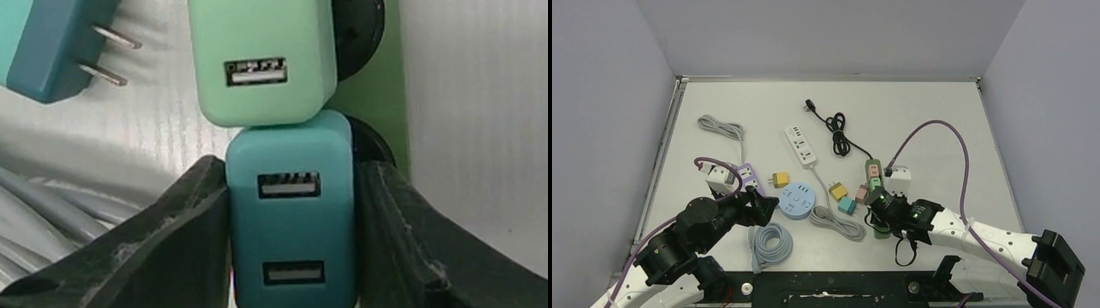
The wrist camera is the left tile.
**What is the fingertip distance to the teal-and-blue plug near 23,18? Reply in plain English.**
4 inches.

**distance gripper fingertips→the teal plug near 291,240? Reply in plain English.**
1 inch away.

